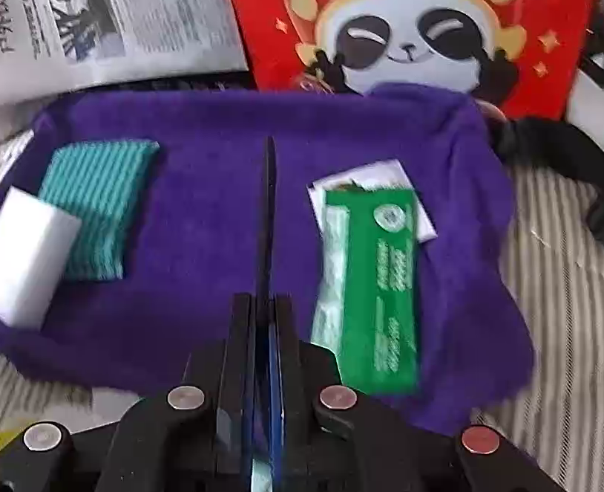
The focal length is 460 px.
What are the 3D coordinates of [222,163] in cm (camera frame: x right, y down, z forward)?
(-5.6, -5.8, 31.5)

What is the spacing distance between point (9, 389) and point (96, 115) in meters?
0.23

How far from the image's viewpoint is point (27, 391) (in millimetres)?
242

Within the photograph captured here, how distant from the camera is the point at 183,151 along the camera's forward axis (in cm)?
32.7

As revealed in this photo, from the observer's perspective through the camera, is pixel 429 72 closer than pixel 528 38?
No

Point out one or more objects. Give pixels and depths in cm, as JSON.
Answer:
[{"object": "smaller white packet", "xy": [371, 179], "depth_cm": 28.4}, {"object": "white sponge block", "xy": [22, 257], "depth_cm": 23.5}, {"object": "teal striped cloth", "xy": [96, 205], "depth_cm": 28.9}, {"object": "green sachet", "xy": [375, 279], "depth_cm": 24.4}]

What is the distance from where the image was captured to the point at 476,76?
0.860ft

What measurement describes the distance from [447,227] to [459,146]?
0.05 m

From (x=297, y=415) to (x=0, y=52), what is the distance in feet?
1.25

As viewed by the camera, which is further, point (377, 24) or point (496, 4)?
point (377, 24)

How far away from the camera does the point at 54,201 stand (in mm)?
297

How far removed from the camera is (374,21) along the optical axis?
9.80 inches

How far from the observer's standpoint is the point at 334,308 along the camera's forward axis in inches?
9.44

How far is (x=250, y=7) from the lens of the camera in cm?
26.7

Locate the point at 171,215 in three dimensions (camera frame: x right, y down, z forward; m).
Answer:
(-0.087, -0.020, 0.296)

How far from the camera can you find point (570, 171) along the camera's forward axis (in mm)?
269

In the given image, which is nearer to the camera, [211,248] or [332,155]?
[211,248]

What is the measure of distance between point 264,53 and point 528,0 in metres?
0.18
